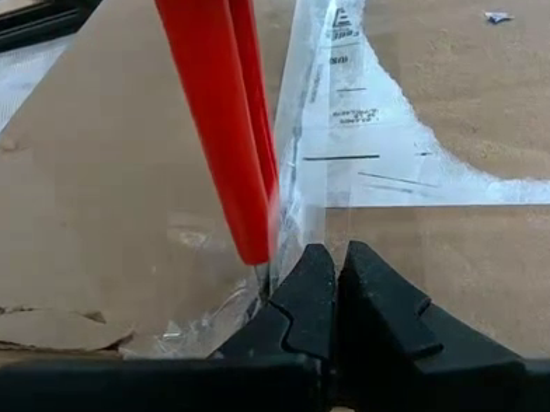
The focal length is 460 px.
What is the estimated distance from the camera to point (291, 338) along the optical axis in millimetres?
64

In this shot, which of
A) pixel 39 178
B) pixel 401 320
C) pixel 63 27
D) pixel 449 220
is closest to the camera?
pixel 401 320

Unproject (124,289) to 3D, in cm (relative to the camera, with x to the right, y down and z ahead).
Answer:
(-4.1, 2.3, 13.0)

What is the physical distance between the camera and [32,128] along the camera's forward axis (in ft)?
0.619

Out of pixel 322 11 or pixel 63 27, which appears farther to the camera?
pixel 63 27

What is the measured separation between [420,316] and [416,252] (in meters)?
0.054

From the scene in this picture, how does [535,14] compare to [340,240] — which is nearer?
[340,240]

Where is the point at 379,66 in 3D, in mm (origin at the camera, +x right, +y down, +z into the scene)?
(41, -55, 175)

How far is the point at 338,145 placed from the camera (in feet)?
0.504

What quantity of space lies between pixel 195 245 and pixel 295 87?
7.8 cm

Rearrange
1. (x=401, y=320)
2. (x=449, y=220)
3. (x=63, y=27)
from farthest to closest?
(x=63, y=27), (x=449, y=220), (x=401, y=320)

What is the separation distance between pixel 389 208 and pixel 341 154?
0.028m

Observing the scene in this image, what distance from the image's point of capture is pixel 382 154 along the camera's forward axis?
0.146 metres

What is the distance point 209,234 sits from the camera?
0.447 ft

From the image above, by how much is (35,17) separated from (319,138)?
52.0 cm

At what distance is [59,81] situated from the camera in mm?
210

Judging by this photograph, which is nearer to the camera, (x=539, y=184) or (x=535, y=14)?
(x=539, y=184)

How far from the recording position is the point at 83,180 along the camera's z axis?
16.2 cm

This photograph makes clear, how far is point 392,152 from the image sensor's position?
0.146 meters

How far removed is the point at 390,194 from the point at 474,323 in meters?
0.045

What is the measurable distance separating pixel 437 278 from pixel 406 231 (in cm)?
1.6

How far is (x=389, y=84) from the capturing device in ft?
0.548

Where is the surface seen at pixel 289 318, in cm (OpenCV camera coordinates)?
(0.2, 1.7, 6.9)
